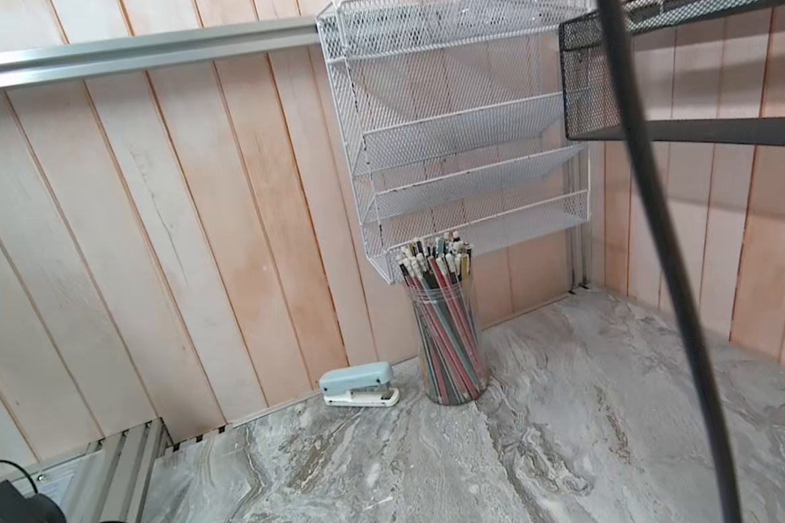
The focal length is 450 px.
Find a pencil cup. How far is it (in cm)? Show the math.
Location: (455, 374)
Opposite edges: (440, 285), (459, 404)
Apparent span = √((459 - 440)² + (404 - 285)²) = 121 px
True span ≈ 14.9 cm
Depth = focal length · true span / apparent span = 450 · 14.9 / 121 = 55.4 cm
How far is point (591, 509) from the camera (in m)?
0.406
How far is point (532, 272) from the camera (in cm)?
82.1
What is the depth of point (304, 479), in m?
0.502
